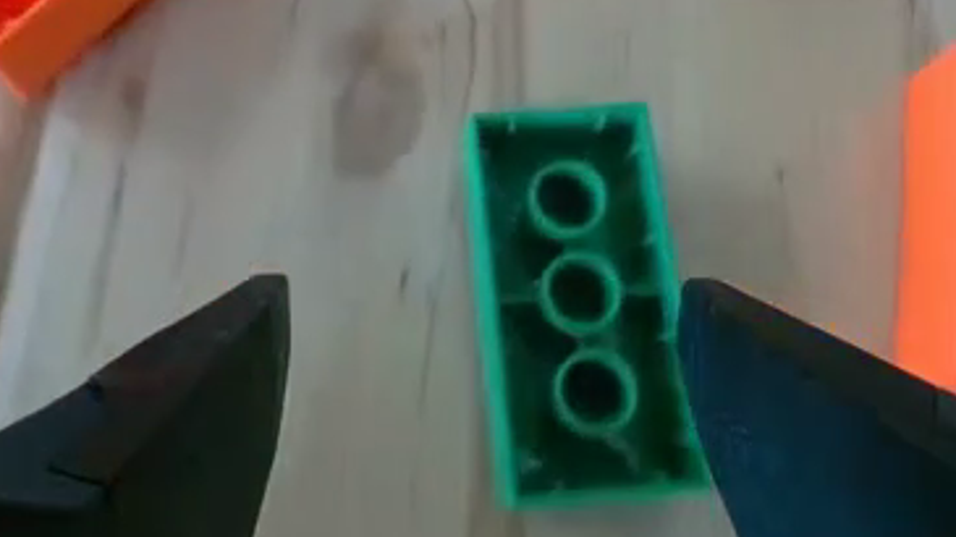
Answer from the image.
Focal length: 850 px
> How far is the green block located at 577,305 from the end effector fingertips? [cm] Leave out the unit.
4.0
